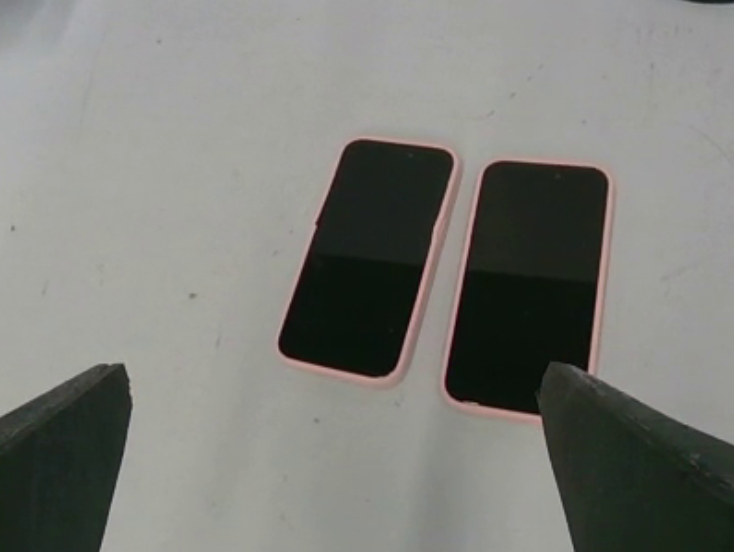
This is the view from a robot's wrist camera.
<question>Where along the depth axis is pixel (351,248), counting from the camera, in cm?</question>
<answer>41.7 cm.</answer>
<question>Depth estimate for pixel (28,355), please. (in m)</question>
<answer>0.441 m.</answer>
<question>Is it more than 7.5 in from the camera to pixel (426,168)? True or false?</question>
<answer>True.</answer>
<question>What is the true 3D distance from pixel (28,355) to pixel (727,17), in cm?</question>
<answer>47.4 cm.</answer>
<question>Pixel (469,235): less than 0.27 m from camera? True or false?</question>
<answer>False.</answer>
